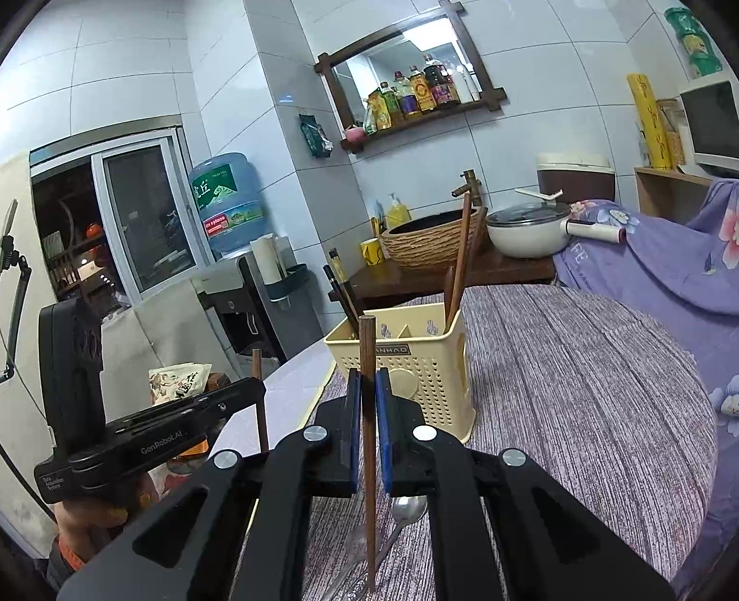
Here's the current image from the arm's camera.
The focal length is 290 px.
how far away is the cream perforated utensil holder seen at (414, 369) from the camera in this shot Looks like 27.4 cm.
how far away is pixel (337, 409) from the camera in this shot Looks like 8.9 cm.
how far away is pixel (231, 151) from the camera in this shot Looks like 110.1 cm.
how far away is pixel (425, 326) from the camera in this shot Looks like 32.6 cm.
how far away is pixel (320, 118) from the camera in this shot Looks like 113.4 cm.
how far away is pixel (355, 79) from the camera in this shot Looks like 110.1 cm.
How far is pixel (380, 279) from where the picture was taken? 104.9 cm.
